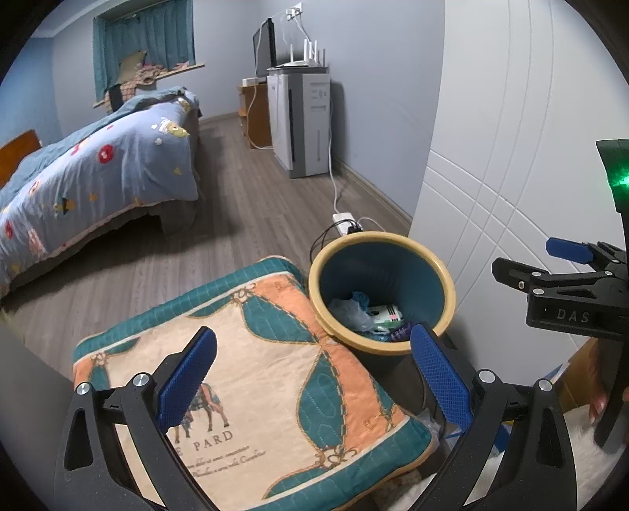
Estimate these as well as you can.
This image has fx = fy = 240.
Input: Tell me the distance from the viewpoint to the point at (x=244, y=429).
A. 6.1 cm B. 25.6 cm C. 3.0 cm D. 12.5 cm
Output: B
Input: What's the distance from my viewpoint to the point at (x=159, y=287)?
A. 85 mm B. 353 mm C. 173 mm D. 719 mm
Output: D
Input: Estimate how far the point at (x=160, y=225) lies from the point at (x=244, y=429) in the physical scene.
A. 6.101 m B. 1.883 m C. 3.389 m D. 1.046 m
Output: D
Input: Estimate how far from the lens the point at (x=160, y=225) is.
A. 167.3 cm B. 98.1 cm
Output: B
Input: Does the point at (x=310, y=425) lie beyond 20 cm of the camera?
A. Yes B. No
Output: A
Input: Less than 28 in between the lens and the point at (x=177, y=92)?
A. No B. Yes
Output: A
